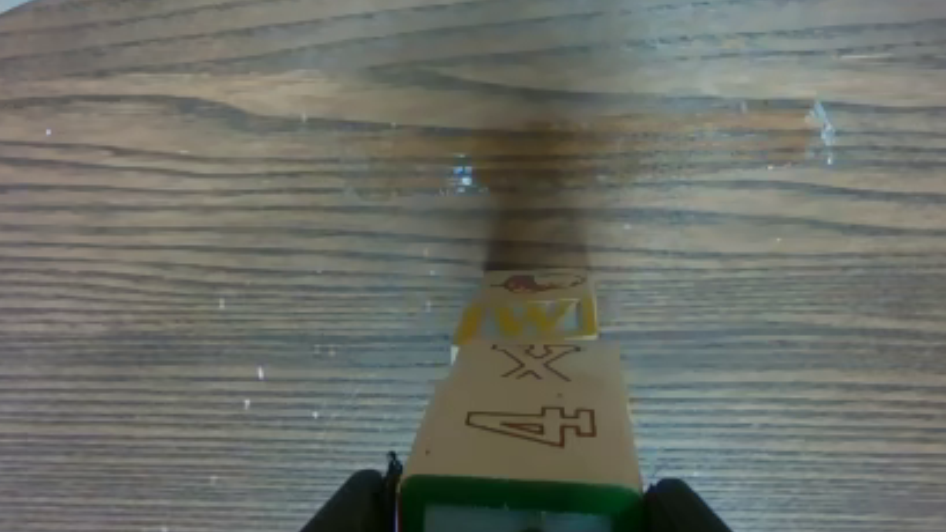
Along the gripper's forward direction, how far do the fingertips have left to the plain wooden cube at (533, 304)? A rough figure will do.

Around 8 cm to go.

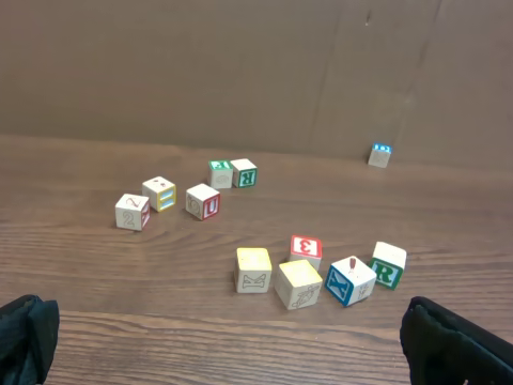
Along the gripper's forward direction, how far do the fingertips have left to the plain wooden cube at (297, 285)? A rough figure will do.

Around 17 cm to go.

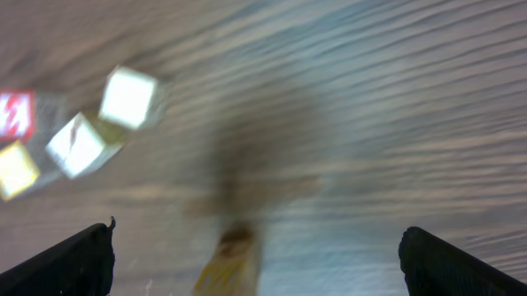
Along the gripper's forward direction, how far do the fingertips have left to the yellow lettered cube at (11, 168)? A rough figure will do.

Around 10 cm to go.

